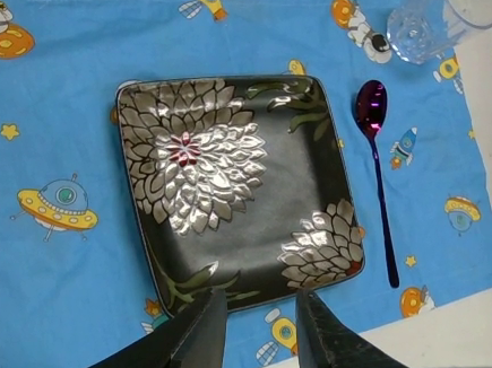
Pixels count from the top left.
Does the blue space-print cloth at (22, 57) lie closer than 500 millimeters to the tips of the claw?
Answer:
yep
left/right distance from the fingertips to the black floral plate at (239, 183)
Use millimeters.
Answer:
left 25 millimeters
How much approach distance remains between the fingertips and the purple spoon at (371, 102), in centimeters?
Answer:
approximately 30.5 centimeters
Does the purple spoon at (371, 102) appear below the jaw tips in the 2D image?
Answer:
nope
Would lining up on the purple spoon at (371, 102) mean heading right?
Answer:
yep
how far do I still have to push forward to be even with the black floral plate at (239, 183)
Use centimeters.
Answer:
approximately 20.7 centimeters
